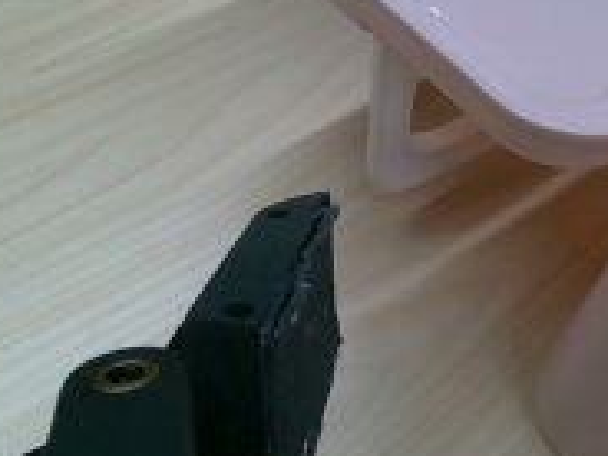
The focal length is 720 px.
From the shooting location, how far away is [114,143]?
0.994 feet

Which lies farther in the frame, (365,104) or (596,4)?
(365,104)

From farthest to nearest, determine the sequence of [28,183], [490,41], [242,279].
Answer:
[28,183]
[490,41]
[242,279]

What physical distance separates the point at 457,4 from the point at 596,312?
10.4 centimetres

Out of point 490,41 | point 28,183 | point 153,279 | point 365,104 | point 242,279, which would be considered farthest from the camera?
point 365,104

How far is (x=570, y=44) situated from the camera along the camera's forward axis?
204 millimetres

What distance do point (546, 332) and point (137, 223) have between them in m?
0.16

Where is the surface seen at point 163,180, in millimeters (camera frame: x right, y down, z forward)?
(-53, -19, 293)

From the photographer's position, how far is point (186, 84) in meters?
0.32

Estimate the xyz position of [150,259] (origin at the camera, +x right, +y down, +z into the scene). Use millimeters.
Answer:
(-54, 11, 275)

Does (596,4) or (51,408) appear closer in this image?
(596,4)

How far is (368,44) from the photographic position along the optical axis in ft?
1.09

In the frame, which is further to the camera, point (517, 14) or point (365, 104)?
point (365, 104)

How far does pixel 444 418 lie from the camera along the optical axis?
0.791 ft

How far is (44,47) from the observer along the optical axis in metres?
0.33

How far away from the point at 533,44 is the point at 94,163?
6.96 inches

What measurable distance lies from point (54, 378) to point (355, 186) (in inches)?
4.96

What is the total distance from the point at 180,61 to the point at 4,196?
0.297 feet

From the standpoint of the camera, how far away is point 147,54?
32.9cm

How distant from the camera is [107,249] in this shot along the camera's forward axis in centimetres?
27.8

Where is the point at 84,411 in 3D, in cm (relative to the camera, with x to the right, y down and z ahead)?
(-1.9, 1.6, 6.9)

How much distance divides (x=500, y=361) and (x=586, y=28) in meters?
0.12

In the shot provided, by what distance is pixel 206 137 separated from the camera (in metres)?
0.30
